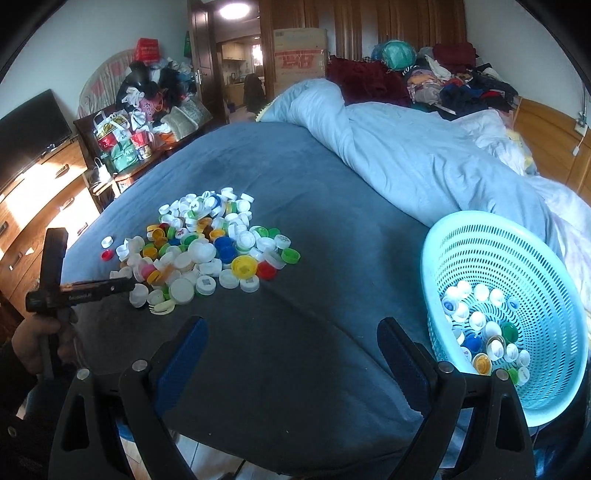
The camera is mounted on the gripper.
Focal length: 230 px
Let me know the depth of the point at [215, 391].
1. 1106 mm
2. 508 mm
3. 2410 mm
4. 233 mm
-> 4. 233 mm
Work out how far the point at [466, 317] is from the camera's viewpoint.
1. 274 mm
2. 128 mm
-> 1. 274 mm
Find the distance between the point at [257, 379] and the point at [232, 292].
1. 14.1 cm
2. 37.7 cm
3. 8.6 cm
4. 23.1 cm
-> 1. 14.1 cm
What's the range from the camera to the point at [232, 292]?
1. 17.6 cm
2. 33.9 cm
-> 2. 33.9 cm
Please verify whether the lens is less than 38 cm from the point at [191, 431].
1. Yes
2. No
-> 1. Yes
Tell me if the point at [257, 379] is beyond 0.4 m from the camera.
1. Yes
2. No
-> 2. No
